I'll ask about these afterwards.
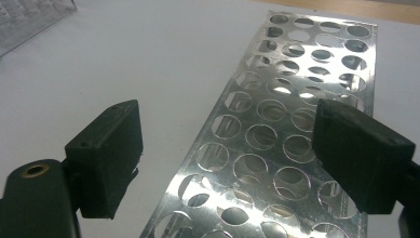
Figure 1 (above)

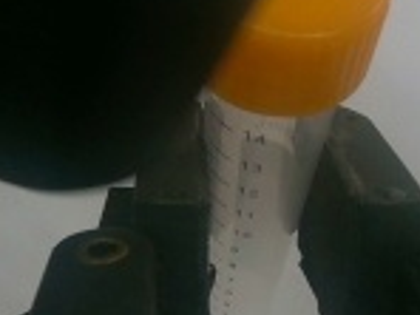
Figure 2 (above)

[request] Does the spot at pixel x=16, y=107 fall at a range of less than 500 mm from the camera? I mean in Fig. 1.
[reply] yes
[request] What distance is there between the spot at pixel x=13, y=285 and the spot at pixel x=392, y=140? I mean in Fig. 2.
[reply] 142 mm
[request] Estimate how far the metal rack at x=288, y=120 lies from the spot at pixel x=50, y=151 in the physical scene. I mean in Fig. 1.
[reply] 235 mm
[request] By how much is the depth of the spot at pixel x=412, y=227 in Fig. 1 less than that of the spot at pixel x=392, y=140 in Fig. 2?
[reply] 163 mm
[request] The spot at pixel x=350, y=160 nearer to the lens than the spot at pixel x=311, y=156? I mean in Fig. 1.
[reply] yes
